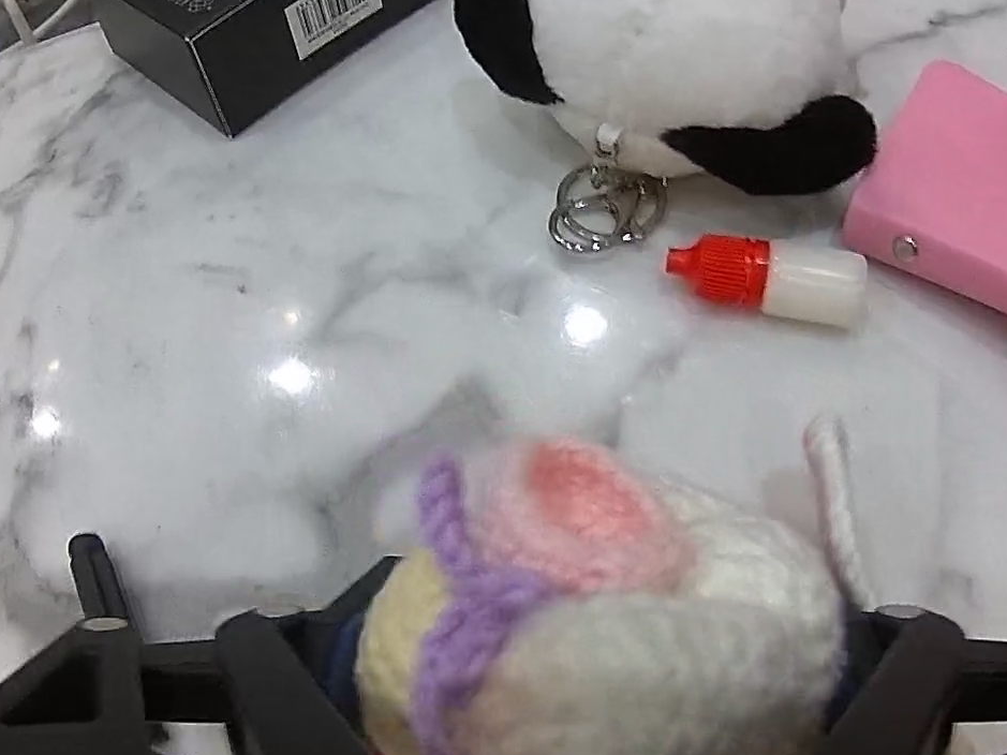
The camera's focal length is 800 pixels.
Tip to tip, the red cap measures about 2.5 centimetres.
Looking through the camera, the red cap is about 19.0 centimetres away.
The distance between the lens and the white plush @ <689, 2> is 17.0 centimetres.
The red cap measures 1.7 centimetres across.
